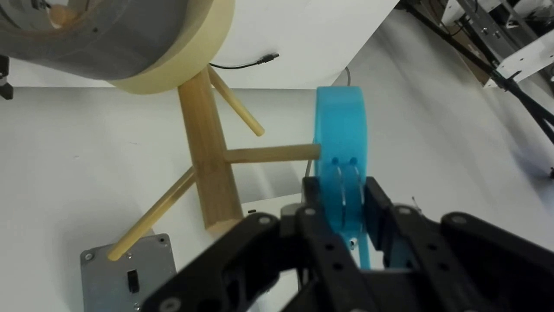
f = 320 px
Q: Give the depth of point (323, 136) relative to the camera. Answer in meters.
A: 0.164
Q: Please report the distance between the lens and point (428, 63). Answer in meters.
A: 1.210
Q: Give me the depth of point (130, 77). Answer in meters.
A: 0.195
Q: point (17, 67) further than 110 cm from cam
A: No
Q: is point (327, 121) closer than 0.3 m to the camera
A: Yes
